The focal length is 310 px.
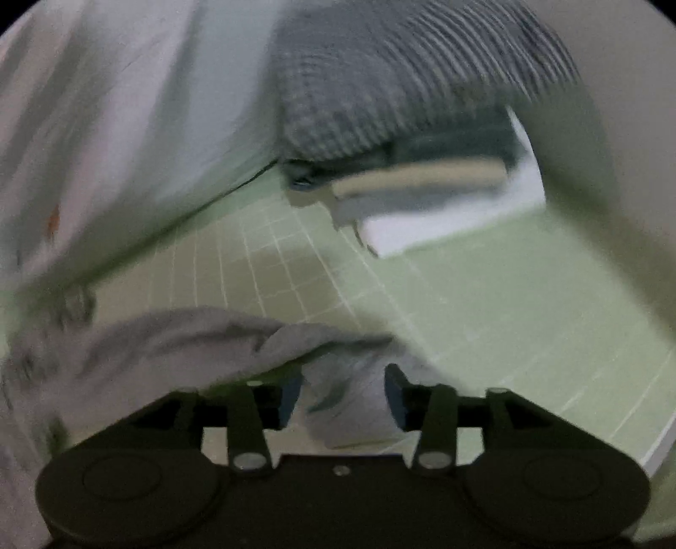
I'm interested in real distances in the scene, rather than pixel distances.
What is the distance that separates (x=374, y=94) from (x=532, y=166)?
0.22 metres

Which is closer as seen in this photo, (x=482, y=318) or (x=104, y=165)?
(x=482, y=318)

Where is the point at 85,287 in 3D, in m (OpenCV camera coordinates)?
(-0.445, -0.013, 0.403)

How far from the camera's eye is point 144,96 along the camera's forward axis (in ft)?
0.92

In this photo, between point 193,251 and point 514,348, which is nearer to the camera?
point 514,348

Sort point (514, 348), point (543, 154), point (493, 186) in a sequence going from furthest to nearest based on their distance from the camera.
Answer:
point (543, 154) > point (493, 186) > point (514, 348)

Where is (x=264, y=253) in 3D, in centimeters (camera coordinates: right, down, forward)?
(-10.2, -5.3, 38.7)

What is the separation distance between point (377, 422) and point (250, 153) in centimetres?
42.5

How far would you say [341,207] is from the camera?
328mm

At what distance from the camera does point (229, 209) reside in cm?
49.4

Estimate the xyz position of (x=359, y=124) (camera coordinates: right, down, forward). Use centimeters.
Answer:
(1.1, -12.2, 20.2)

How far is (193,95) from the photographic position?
31.6 centimetres

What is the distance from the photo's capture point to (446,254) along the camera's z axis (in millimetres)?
318

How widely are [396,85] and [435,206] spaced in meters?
0.14

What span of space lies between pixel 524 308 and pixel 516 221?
5.33 inches

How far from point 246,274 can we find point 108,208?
26.5cm

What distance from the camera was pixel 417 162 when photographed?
0.26 m

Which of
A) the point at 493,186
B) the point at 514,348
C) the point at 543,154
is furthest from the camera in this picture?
the point at 543,154

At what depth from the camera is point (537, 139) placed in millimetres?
363

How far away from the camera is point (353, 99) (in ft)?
0.64

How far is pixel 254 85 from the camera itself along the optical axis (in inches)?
13.67

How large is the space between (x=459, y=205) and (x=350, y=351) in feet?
0.62

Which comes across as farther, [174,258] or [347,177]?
[174,258]
